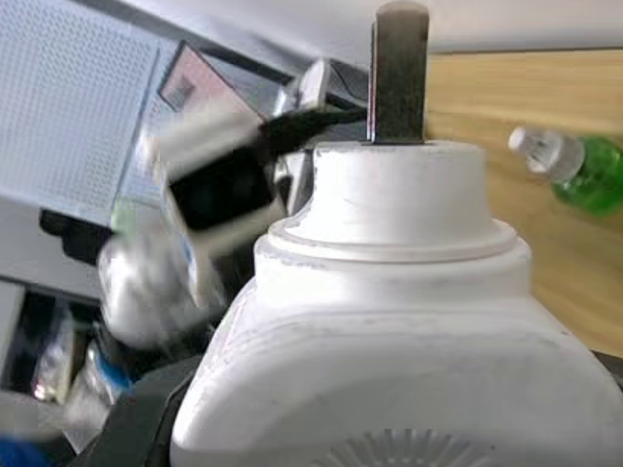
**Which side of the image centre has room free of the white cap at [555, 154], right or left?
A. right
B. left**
B. left

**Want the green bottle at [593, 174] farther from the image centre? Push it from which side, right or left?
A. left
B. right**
A. left

